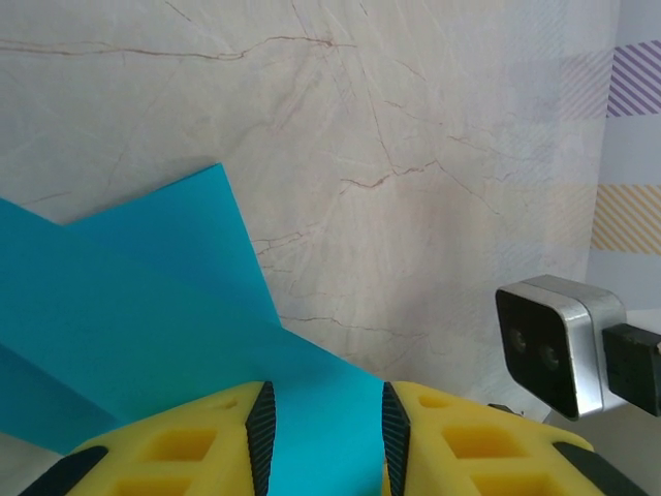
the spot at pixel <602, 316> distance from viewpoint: 13 centimeters
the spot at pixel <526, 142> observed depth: 28 centimeters
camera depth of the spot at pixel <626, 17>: 50 centimeters
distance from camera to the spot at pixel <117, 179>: 9 centimeters
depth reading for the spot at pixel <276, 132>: 12 centimeters
